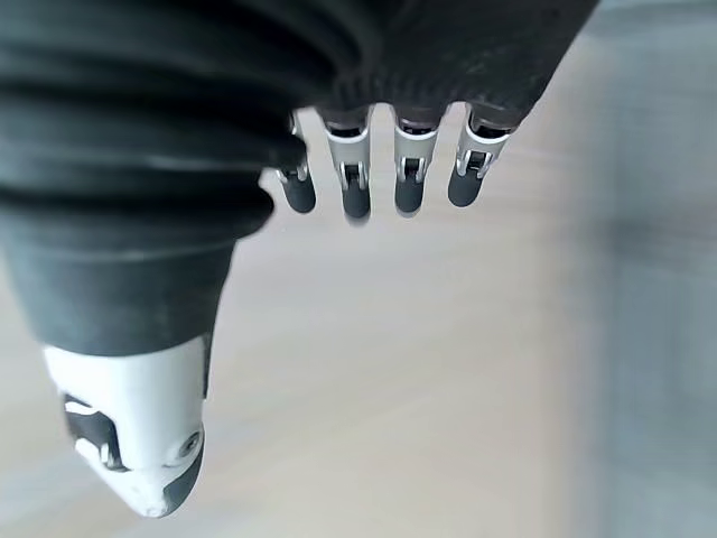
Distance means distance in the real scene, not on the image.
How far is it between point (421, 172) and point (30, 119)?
161 mm

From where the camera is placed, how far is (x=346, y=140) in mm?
141

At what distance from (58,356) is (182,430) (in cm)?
2.9

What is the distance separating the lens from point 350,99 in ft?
0.229

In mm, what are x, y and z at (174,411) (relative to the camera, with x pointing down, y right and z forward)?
(25, -34, 71)

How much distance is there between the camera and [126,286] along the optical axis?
5.2 cm

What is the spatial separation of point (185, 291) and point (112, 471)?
0.050m

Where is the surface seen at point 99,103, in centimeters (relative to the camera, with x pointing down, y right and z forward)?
(-2.0, -2.7, 3.9)

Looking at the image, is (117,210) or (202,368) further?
(202,368)

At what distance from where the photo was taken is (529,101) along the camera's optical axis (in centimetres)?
8.3

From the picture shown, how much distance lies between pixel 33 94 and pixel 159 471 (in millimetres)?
76

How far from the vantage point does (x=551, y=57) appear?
6.9 centimetres

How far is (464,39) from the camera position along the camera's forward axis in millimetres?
61

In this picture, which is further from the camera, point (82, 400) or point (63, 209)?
point (82, 400)

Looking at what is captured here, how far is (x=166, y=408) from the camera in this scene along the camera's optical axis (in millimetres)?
69

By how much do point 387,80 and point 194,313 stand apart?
56 mm

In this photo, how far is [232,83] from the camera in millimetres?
47

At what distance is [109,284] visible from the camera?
0.050 m

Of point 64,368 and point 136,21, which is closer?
point 136,21

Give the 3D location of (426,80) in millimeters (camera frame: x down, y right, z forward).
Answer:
(-40, 17, 69)

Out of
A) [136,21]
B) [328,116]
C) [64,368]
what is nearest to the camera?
[136,21]

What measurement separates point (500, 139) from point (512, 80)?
0.075m

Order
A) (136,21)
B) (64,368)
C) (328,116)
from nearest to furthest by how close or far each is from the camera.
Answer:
1. (136,21)
2. (64,368)
3. (328,116)
